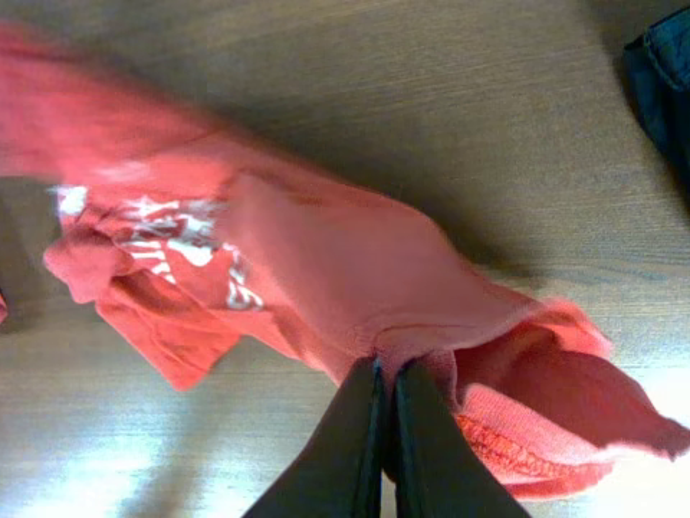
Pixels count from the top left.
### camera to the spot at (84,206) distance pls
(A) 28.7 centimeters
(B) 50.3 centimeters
B

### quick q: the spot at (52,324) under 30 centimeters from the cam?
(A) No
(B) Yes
A

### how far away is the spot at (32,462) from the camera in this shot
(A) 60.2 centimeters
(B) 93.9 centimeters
A

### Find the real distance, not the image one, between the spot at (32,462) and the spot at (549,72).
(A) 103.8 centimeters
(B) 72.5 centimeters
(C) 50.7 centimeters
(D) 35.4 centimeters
B

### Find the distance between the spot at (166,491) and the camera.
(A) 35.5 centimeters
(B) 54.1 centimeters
B

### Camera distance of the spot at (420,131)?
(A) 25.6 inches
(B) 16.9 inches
B

